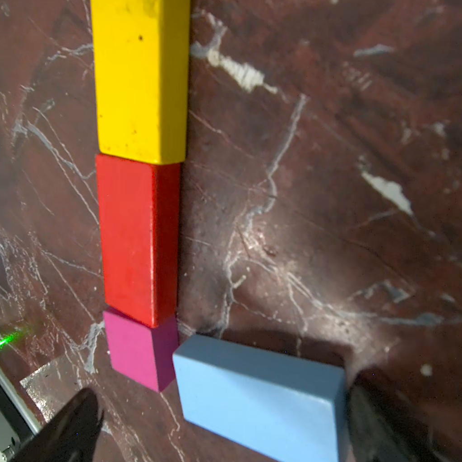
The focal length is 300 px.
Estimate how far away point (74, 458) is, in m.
0.081
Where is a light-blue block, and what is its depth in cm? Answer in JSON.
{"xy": [265, 398], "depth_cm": 9.7}
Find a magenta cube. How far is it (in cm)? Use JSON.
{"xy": [142, 348], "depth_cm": 12.6}
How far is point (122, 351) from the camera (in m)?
0.135
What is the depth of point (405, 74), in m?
0.070
